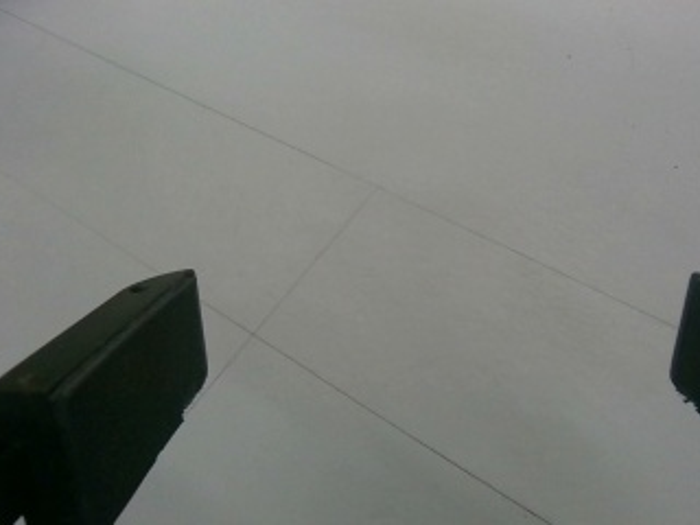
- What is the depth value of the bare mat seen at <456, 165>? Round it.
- 24 cm
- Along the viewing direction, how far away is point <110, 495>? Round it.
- 7 cm
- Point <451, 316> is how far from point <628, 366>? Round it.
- 7 cm
